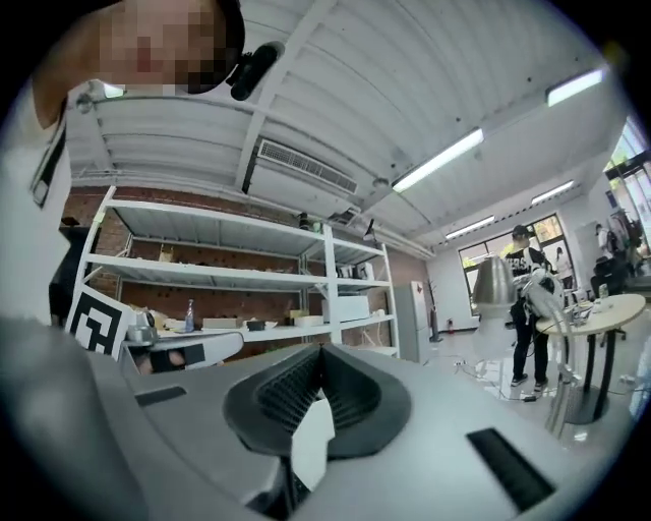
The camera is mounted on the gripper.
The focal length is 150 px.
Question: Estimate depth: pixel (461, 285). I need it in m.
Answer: 3.87

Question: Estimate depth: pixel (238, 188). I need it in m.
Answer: 1.74

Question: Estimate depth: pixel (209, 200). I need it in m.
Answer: 1.57

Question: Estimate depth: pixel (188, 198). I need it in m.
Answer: 1.42

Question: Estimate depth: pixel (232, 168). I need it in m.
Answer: 1.64

